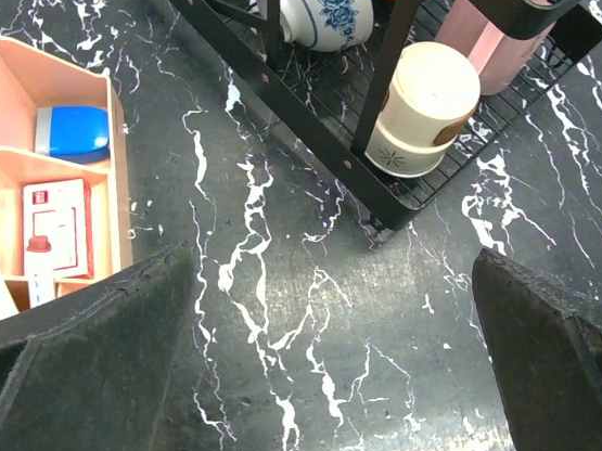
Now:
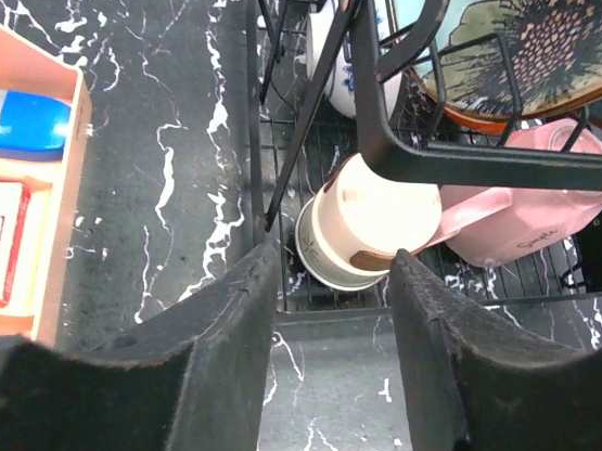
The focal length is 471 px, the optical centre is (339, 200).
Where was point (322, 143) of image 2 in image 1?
[329, 101]
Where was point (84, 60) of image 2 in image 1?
[107, 70]
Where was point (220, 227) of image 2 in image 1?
[254, 189]
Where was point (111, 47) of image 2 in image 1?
[127, 54]
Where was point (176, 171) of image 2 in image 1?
[206, 149]
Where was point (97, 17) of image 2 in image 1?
[109, 32]
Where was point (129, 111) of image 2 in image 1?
[155, 106]
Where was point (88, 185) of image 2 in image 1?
[134, 175]
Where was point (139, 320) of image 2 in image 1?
[201, 279]
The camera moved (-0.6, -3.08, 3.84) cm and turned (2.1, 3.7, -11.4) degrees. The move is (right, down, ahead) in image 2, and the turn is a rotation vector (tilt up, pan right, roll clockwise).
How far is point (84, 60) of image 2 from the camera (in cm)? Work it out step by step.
Match in image 1: (107, 70)
Lens distortion: small
Without the rotation = (107, 70) rotated by (-2.1, -3.7, 11.4) degrees = (101, 37)
Disparity in y = 37 − 60 = -23 px
Pixels from centre = 37 − 200 = -163 px
Depth = (focal length × move down − pixels from centre × move ahead) ÷ disparity = (471 × (-3.08) − (-163) × 3.84) ÷ (-23) = (-1450.68 − (-625.92)) ÷ (-23) = -824.76 ÷ (-23) = 35.9 cm
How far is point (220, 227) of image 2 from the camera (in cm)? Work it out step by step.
Match in image 1: (254, 189)
Lens distortion: small
Without the rotation = (254, 189) rotated by (-2.1, -3.7, 11.4) degrees = (225, 186)
Disparity in y = 186 − 227 = -41 px
Pixels from centre = 186 − 200 = -14 px
Depth = (focal length × move down − pixels from centre × move ahead) ÷ disparity = (471 × (-3.08) − (-14) × 3.84) ÷ (-41) = (-1450.68 − (-53.76)) ÷ (-41) = -1396.92 ÷ (-41) = 34.1 cm
